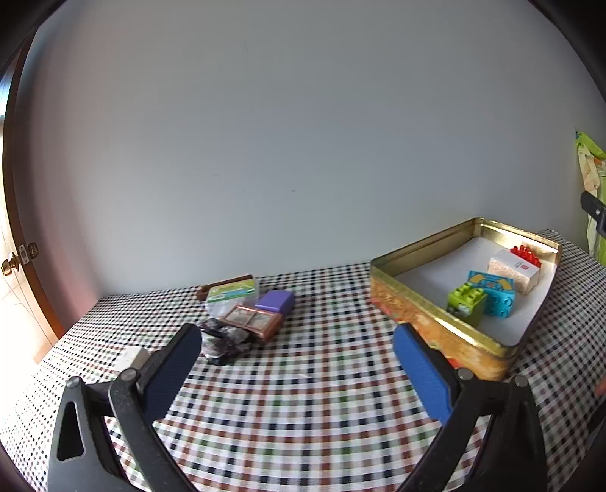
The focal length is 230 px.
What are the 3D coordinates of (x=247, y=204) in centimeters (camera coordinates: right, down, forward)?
(-7.8, -8.4, 34.3)

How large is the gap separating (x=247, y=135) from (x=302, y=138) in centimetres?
8.2

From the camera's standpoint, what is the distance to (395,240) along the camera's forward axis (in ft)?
1.22

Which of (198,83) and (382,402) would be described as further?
(198,83)

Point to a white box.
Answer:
(515,273)

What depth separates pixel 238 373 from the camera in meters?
0.21

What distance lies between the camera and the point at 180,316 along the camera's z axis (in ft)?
1.01

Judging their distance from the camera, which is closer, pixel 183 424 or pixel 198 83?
pixel 183 424

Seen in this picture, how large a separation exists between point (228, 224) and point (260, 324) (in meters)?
0.18

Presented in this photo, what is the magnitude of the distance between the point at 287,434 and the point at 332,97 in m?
0.40

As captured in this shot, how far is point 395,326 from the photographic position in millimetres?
238

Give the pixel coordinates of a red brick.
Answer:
(525, 254)

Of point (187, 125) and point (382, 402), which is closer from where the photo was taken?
point (382, 402)

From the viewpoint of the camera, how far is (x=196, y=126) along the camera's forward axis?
289 millimetres

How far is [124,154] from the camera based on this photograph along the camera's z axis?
295mm

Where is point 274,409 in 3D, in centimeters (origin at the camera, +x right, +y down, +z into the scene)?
(-2.0, 12.7, 16.6)

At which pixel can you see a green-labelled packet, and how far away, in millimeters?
(233, 293), 309 millimeters

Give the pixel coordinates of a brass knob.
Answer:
(10, 265)

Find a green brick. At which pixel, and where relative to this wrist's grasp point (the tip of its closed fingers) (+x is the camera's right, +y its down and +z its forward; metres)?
(466, 301), offset (0.159, 0.005, 0.044)

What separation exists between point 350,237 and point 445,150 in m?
0.24

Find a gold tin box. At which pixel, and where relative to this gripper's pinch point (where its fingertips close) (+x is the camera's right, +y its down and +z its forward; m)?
[424, 303], offset (0.117, 0.006, 0.058)

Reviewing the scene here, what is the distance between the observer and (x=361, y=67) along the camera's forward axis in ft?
0.84

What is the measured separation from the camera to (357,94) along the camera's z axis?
276 millimetres
